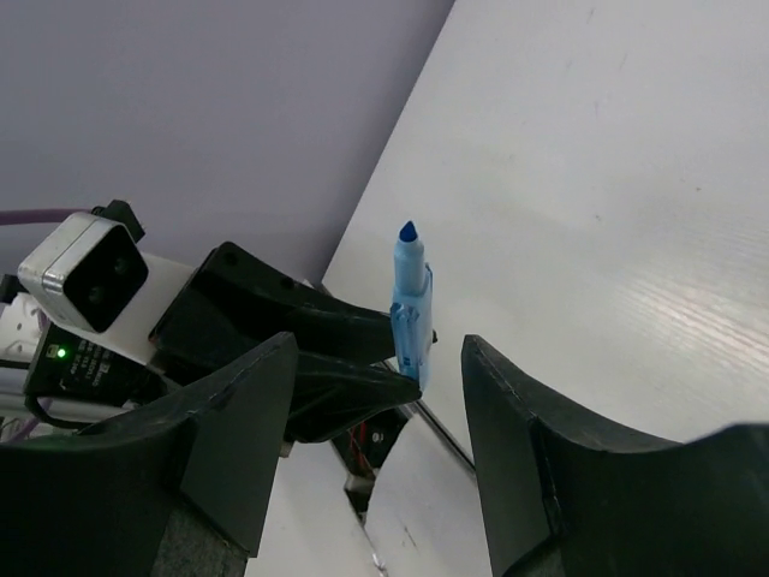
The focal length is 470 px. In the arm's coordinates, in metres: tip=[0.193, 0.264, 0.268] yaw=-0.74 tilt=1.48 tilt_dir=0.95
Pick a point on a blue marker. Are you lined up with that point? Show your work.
Blue marker: at (410, 311)
Going straight down, the gripper lands at: (721, 453)
Offset right in the picture ≈ -0.012 m
Offset up in the picture ≈ 0.025 m
Picture right, in the arm's axes = (cos(yaw), sin(yaw)) = (cos(-0.74), sin(-0.74)) = (0.738, -0.674)
Picture up, in the arm's axes = (-sin(yaw), cos(yaw)) = (0.674, 0.738)
Move = offset right × picture right + offset up × picture up = -0.012 × (0.738, -0.674) + 0.025 × (0.674, 0.738) = (0.008, 0.027) m
Target = tip + move = (0.193, 0.264) + (0.008, 0.027) = (0.201, 0.291) m
Distance to move = √(0.008² + 0.027²) = 0.028 m
Lined up (within 0.02 m)? 0.028 ≥ 0.02, so no
